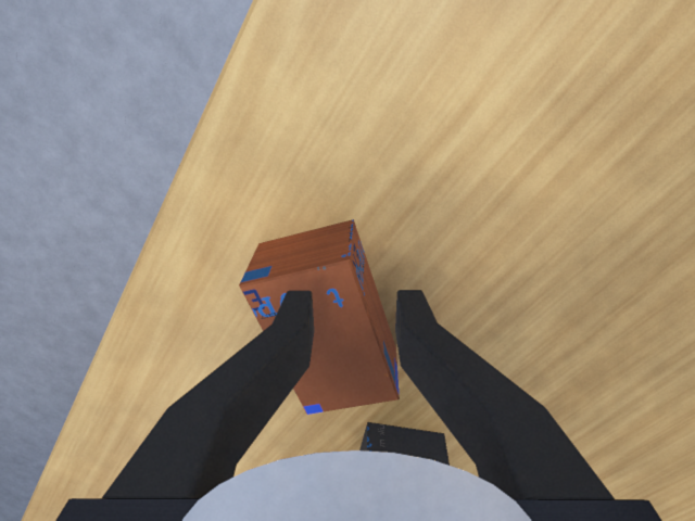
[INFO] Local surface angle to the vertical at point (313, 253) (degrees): 0 deg
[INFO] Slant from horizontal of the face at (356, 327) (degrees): 0 deg
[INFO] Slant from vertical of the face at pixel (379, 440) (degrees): 0 deg
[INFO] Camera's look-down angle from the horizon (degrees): 58 deg
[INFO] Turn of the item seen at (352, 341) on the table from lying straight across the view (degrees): 73 deg
